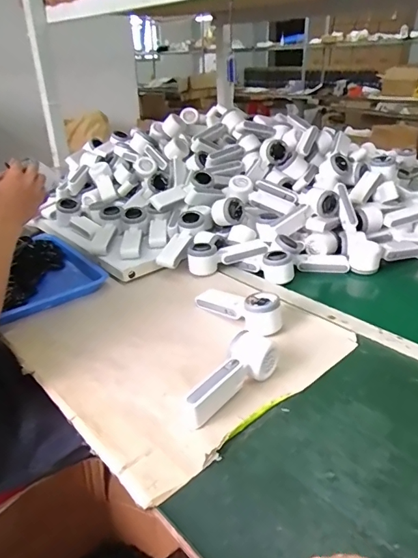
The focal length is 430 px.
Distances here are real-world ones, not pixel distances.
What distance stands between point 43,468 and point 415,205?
96.3 centimetres

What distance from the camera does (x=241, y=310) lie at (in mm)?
727

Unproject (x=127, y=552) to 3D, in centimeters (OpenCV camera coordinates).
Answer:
(-18.5, 62.1, 98.4)

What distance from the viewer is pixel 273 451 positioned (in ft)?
1.627

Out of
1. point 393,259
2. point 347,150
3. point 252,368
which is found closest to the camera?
point 252,368

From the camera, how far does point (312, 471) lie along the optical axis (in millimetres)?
475

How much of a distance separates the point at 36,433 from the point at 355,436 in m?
0.554

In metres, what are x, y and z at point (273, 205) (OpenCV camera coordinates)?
(0.162, -0.185, 1.084)

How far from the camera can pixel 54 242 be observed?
39.52 inches

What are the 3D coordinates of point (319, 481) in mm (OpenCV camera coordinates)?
(118, 217, 465)

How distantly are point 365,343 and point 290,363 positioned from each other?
5.01 inches

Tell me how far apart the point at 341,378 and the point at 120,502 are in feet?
1.958

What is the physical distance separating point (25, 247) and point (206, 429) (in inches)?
25.26

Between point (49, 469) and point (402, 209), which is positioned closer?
point (49, 469)

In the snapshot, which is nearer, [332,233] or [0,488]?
[0,488]

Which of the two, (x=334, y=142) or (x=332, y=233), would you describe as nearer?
(x=332, y=233)

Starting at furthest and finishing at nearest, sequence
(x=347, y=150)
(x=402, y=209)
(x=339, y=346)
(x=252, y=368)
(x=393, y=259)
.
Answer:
(x=347, y=150) > (x=402, y=209) > (x=393, y=259) > (x=339, y=346) > (x=252, y=368)

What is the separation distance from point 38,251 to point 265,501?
0.754m

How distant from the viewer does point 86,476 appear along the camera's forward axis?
0.856m

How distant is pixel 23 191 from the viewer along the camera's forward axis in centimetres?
73.4

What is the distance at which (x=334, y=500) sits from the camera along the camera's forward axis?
44.7cm

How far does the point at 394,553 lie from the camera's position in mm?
395

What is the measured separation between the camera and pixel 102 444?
0.522 meters
